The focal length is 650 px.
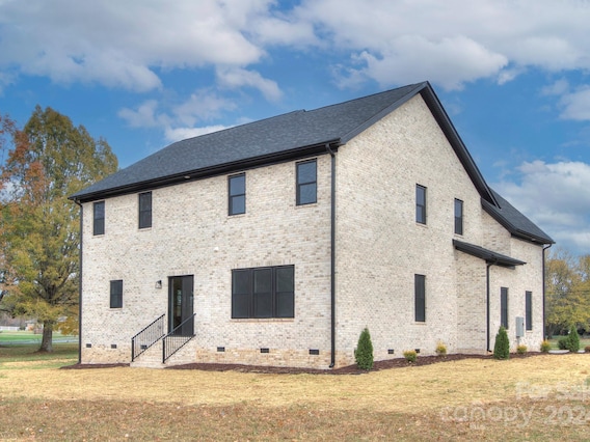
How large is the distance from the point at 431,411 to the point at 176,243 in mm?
14882

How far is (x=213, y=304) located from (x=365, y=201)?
21.2 feet

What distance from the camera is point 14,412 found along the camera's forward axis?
13.0 m

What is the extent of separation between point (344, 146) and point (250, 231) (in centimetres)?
438

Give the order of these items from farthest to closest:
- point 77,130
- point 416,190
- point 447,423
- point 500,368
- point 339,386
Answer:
1. point 77,130
2. point 416,190
3. point 500,368
4. point 339,386
5. point 447,423

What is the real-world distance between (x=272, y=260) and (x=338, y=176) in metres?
3.58

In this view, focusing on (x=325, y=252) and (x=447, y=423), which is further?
(x=325, y=252)

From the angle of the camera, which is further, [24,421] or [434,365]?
[434,365]

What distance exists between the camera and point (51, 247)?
3682 centimetres

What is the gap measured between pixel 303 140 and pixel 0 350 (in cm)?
3020

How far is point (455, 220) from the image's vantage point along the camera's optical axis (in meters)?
26.9

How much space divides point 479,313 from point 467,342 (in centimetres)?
122

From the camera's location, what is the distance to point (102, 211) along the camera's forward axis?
28120 mm

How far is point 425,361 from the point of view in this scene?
21762 mm

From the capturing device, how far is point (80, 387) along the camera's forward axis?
17.3m

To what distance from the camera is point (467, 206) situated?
90.8 feet

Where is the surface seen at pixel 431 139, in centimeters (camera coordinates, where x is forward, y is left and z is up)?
(2536, -529, 316)

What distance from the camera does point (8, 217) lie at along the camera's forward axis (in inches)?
1486

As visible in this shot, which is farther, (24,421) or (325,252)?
(325,252)

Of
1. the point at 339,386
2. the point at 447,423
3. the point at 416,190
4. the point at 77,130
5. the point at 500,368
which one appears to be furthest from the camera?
the point at 77,130

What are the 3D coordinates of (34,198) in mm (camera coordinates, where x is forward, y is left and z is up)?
(37905, 15112, 1297)

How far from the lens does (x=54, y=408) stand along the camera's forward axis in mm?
13328

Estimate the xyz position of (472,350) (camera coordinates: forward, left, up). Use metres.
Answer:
(25.20, -6.81, -4.97)
